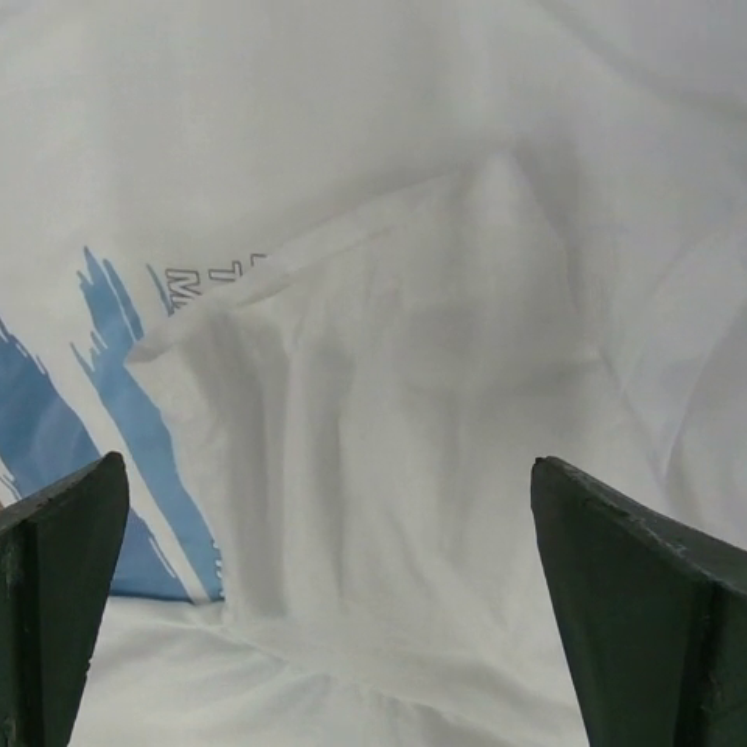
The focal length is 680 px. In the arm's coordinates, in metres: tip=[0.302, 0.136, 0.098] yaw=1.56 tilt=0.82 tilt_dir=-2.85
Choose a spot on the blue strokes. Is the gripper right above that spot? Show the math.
Blue strokes: pixel (21, 405)
Going straight down, the gripper lands at: (403, 417)
Error right in the image ≈ -0.156 m
Error up in the image ≈ -0.003 m
Image right, in the arm's axes = (cos(yaw), sin(yaw)) = (cos(1.56), sin(1.56)) = (0.011, 1.000)
Image up, in the arm's axes = (-sin(yaw), cos(yaw)) = (-1.000, 0.011)
Move = error right × image right + error up × image up = -0.156 × (0.011, 1.000) + (-0.003) × (-1.000, 0.011) = (0.001, -0.156) m
New position = tip + move = (0.302, 0.136) + (0.001, -0.156) = (0.303, -0.020) m
Distance to move = √(0.001² + (-0.156)²) = 0.156 m
Lined up (within 0.02 m)? 0.156 ≥ 0.02, so no
